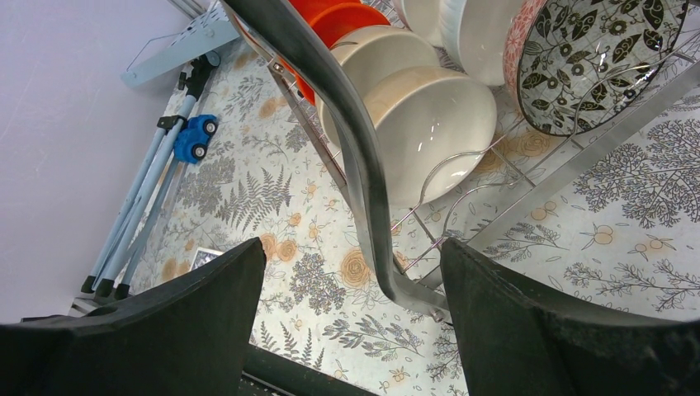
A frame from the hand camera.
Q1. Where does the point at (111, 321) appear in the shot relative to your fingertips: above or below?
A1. Below

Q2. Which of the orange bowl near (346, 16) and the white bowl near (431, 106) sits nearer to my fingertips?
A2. The white bowl

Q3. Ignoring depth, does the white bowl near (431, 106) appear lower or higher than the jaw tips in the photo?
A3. Higher

